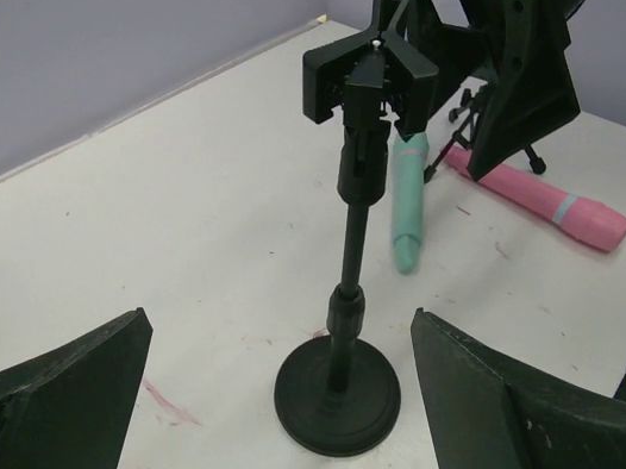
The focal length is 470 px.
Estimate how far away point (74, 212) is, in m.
0.573
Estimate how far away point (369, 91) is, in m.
0.173
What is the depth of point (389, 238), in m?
0.534
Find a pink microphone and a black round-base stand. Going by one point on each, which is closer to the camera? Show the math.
Pink microphone: at (588, 220), depth ≈ 49.8 cm
Black round-base stand: at (335, 423), depth ≈ 38.2 cm
Compare the depths: 38.2 < 49.8
Closer: black round-base stand
